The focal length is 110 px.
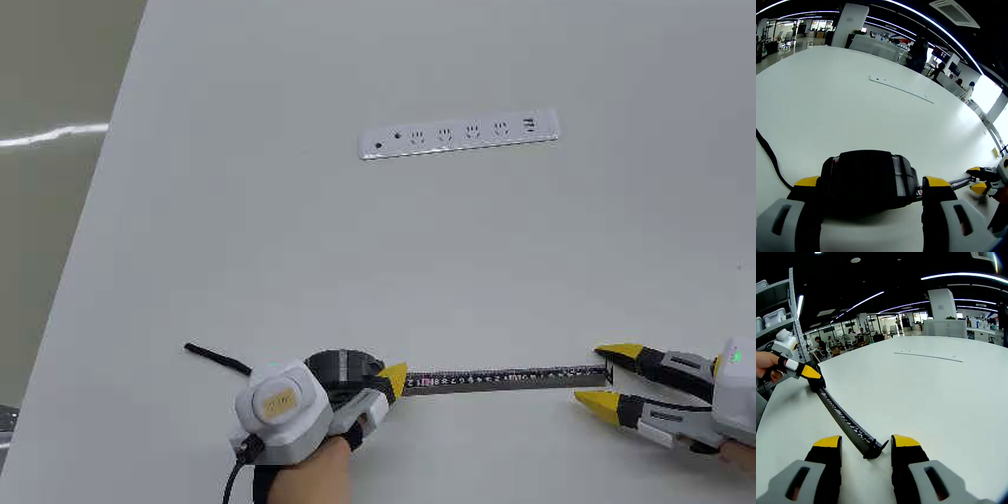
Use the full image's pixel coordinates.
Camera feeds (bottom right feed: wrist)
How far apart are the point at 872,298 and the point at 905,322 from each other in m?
2.105

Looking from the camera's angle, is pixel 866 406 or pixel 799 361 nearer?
pixel 866 406

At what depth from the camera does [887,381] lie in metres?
0.268

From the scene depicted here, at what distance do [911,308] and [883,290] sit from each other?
211.7 centimetres

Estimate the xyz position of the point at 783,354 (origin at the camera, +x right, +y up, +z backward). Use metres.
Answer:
(-0.251, 0.066, -0.210)

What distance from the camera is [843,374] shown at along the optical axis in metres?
0.372

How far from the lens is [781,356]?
0.204 metres

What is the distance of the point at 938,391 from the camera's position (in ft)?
0.642

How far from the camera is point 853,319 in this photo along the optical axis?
211.04 inches

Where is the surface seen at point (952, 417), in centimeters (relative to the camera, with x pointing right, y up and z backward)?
(10.2, -5.4, -13.3)

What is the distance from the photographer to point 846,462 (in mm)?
100

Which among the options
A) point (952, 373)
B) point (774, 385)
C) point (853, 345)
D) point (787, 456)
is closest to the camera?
point (787, 456)

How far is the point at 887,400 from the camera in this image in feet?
0.654

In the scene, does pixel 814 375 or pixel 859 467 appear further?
pixel 814 375

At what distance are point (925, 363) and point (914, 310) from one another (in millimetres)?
6320

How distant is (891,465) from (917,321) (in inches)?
255.97

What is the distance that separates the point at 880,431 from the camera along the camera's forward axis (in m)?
0.139
